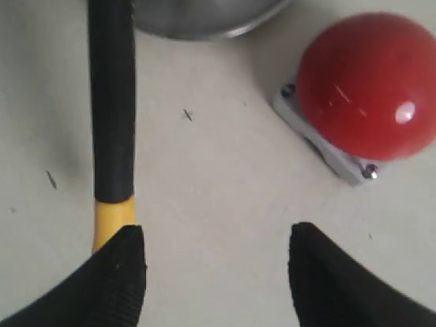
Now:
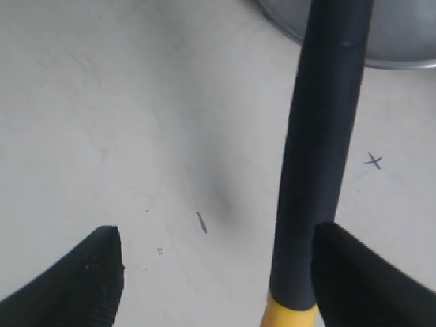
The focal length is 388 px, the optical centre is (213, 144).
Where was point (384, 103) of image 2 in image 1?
[194, 67]
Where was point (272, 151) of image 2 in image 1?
hidden
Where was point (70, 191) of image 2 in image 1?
out of view
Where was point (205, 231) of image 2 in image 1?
[55, 187]
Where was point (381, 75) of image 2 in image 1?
[190, 46]
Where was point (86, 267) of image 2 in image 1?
on the gripper
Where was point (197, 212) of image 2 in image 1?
[46, 171]
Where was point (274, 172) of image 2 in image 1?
hidden
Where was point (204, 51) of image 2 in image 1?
[46, 32]
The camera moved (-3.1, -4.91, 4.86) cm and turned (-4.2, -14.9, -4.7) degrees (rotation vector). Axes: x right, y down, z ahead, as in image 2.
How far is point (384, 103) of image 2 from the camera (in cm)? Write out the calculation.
In image 1: (194, 67)
Lens distortion: small
Corrected for the turn = (194, 67) rotated by (4.2, 14.9, 4.7) degrees = (305, 37)
Parallax in x = 305 - 384 = -79 px
Pixels from centre = 305 - 213 = 92 px
Depth = (focal length * move right - pixels from centre * move ahead) / parallax = (388 * (-3.1) - 92 * 4.86) / (-79) = (-1202.8 - 447.12) / (-79) = -1649.92 / (-79) = 20.9 cm
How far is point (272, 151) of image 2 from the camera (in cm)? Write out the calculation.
In image 1: hidden, so can't triangulate
Estimated depth: about 22.5 cm
